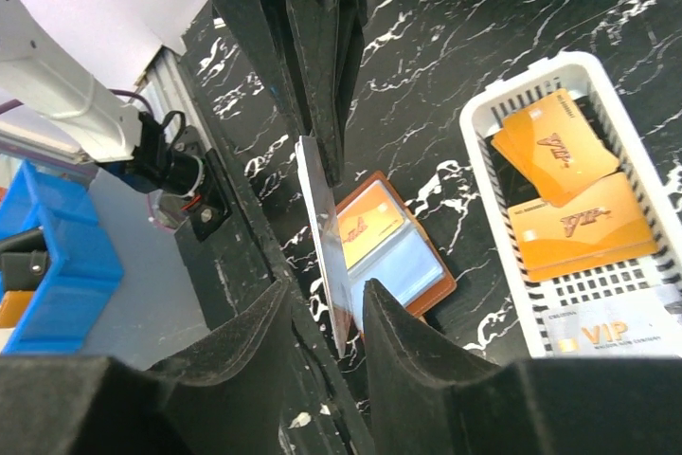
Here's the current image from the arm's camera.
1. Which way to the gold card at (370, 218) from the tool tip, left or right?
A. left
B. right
B
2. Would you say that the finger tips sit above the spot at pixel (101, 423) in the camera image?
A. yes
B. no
A
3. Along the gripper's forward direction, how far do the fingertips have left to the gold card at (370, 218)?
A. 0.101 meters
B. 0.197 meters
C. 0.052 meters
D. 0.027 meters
B
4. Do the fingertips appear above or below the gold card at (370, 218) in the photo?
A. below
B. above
A
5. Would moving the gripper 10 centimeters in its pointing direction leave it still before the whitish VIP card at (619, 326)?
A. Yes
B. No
B
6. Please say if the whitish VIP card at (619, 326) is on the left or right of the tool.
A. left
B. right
B
